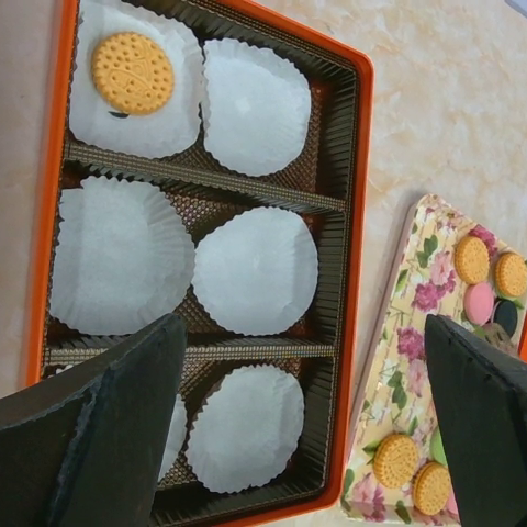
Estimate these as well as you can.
1. Suppose the robot wants the orange cookie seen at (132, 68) dead centre in its view. Should it rotate the camera left or right?
left
2. Were the floral tray seen at (393, 408) exchanged with an item placed at the very middle of the picture, in which direction, left or right, would the floral tray seen at (393, 408) be carried?
left
